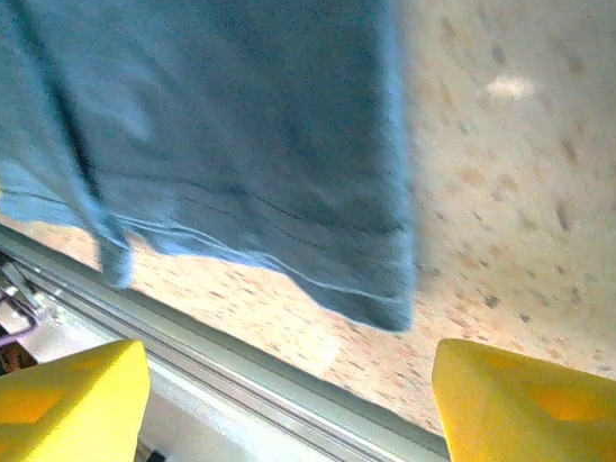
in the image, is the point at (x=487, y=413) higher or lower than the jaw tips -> lower
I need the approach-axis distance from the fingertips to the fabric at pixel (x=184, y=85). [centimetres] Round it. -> 3 centimetres
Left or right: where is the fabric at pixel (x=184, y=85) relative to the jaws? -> left
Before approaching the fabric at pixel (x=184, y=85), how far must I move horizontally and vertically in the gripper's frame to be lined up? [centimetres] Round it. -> left 2 centimetres and up 5 centimetres
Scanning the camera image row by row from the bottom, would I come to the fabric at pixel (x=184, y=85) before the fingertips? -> no
